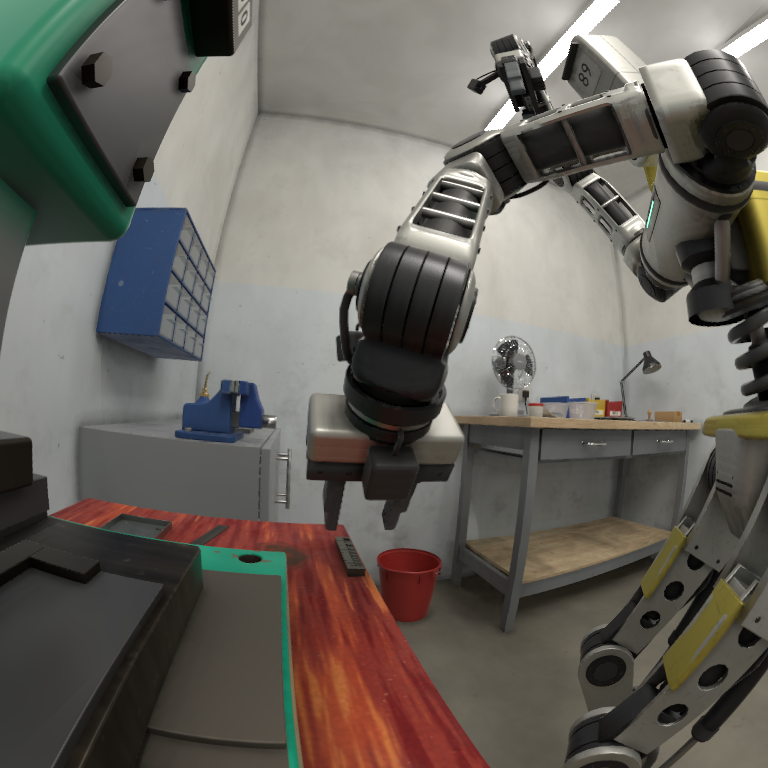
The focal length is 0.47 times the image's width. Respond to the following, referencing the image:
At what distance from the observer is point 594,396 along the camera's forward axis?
2079 mm

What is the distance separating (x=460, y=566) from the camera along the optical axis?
166.7 cm

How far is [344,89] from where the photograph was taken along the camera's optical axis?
1504mm

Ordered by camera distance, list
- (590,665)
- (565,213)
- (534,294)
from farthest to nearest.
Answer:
1. (565,213)
2. (534,294)
3. (590,665)

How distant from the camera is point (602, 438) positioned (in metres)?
1.343

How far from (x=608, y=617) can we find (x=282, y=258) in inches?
90.27

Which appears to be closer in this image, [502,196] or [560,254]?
[502,196]

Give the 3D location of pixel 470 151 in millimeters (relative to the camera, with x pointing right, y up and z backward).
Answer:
(96, 259, -336)

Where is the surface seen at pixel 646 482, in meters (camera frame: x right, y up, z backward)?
(1.752, -0.657, -1.899)

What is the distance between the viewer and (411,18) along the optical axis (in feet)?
3.327

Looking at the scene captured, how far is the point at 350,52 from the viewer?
4.063 feet

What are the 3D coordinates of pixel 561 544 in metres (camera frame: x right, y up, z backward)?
(0.922, -0.834, -1.588)

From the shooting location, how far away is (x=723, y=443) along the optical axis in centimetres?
30.8

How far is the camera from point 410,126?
1.797 meters

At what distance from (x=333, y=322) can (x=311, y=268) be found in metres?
0.295

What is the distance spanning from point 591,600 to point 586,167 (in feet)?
6.086

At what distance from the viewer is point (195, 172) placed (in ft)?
3.287

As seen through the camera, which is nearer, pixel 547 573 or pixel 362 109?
pixel 547 573

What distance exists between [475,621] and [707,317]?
1461 mm

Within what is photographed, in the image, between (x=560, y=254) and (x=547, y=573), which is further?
(x=560, y=254)

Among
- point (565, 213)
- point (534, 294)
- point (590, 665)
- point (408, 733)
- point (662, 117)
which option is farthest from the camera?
point (565, 213)

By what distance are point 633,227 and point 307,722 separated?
0.811 metres

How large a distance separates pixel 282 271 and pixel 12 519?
172.3 centimetres
